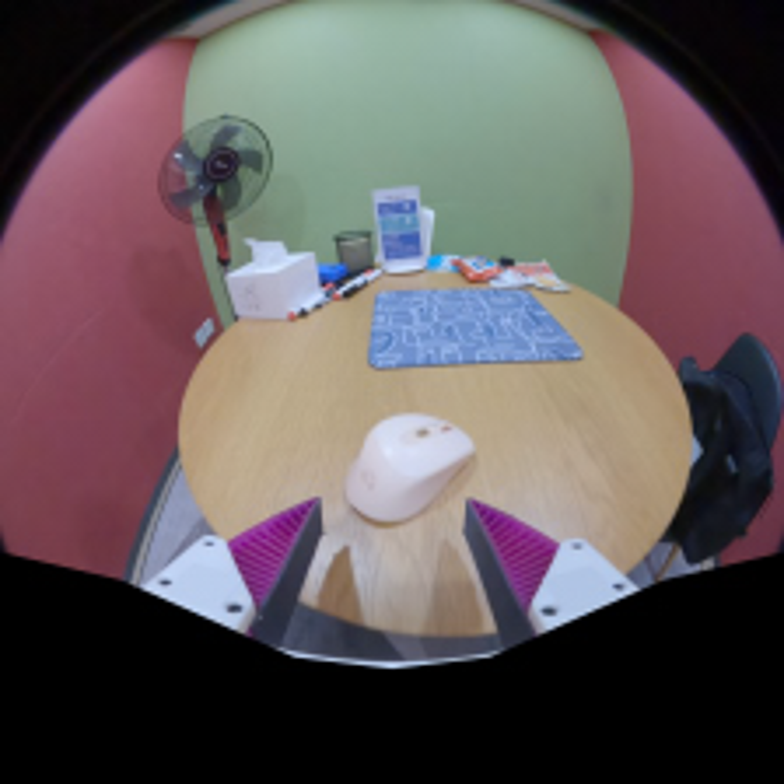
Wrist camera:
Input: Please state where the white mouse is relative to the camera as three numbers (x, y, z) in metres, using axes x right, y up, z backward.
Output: (0.006, -0.054, -0.215)
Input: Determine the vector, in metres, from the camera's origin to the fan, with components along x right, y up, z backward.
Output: (-0.587, 0.720, -0.674)
